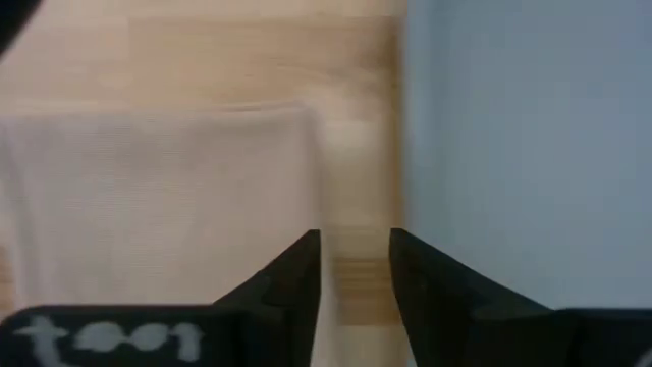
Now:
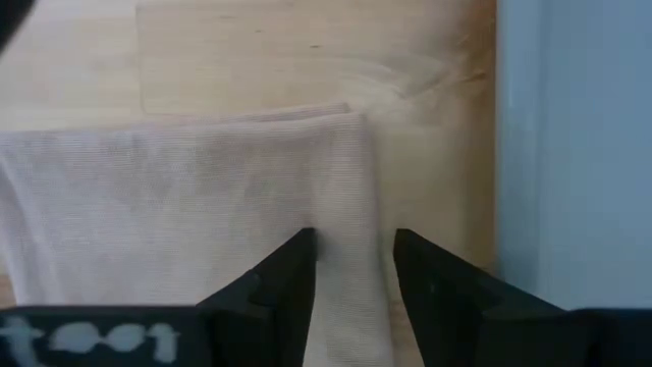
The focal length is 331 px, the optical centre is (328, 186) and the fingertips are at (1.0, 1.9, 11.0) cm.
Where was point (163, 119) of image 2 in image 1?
[150, 110]
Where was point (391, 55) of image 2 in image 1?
[329, 65]
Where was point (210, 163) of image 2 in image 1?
[190, 145]
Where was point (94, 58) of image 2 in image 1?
[90, 60]
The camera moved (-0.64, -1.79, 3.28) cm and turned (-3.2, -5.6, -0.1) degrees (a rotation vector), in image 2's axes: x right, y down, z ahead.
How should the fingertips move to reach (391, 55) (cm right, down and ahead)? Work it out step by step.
Same point in image 1: (329, 65)
Lens distortion: small
Corrected for the turn = (329, 65) rotated by (3.2, 5.6, 0.1) degrees = (362, 43)
Disparity in x = 362 - 391 = -29 px
Pixels from centre = 362 - 328 = 34 px
Depth = (focal length · move right - pixels from centre · move ahead) / disparity = (331 · (-0.64) - 34 · 3.28) / (-29) = (-211.84 - 111.52) / (-29) = -323.36 / (-29) = 11.2 cm
Right of the camera = (x - centre x) · depth / focal length = (391 - 328) · 11.2 / 331 = 2.1 cm
Down from the camera = (y - centre y) · depth / focal length = (55 - 186) · 11.2 / 331 = -4.4 cm
Offset = (right, down, depth) - fingertips = (2.1, -4.4, 11.2) - (1.0, 1.9, 11.0) = (1.1, -6.3, 0.2) cm
If I closed now, would that point be between the fingertips? no
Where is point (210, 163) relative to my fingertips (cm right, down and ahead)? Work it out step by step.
Same point in image 1: (190, 145)
Lens distortion: small
Corrected for the turn = (190, 145) rotated by (3.2, 5.6, 0.1) degrees = (226, 128)
Disparity in y = 128 - 163 = -35 px
Pixels from centre = 128 - 186 = -58 px
Depth = (focal length · move down - pixels from centre · move ahead) / disparity = (331 · (-1.79) - (-58) · 3.28) / (-35) = (-592.49 - (-190.24)) / (-35) = -402.25 / (-35) = 11.5 cm
Right of the camera = (x - centre x) · depth / focal length = (210 - 328) · 11.5 / 331 = -4.1 cm
Down from the camera = (y - centre y) · depth / focal length = (163 - 186) · 11.5 / 331 = -0.8 cm
Offset = (right, down, depth) - fingertips = (-4.1, -0.8, 11.5) - (1.0, 1.9, 11.0) = (-5.1, -2.7, 0.5) cm
If I closed now, would that point be between the fingertips? no
